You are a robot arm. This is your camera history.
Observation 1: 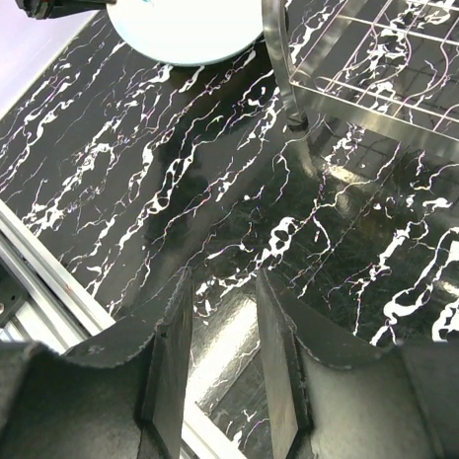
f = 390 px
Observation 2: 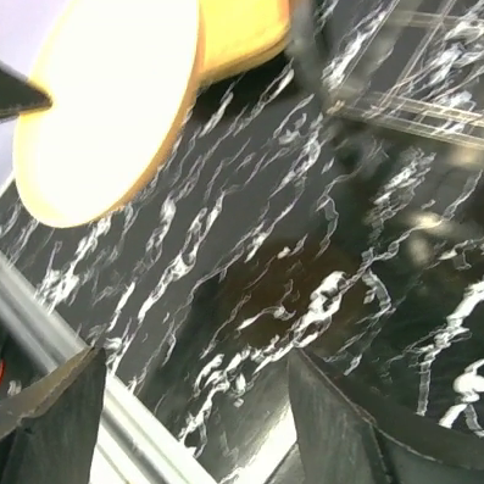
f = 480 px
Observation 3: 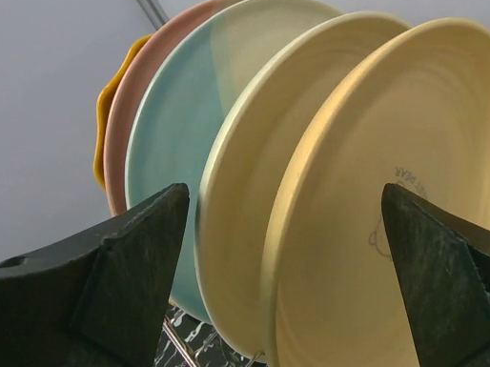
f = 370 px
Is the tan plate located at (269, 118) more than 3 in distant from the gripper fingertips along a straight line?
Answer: no
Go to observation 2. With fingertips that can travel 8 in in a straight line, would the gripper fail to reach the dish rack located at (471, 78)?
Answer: yes
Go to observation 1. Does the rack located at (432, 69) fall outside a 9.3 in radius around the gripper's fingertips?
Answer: yes
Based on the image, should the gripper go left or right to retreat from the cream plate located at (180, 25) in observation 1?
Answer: right
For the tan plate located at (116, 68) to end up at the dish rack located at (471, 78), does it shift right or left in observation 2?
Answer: right
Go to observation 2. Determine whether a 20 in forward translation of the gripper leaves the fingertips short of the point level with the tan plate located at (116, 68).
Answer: no
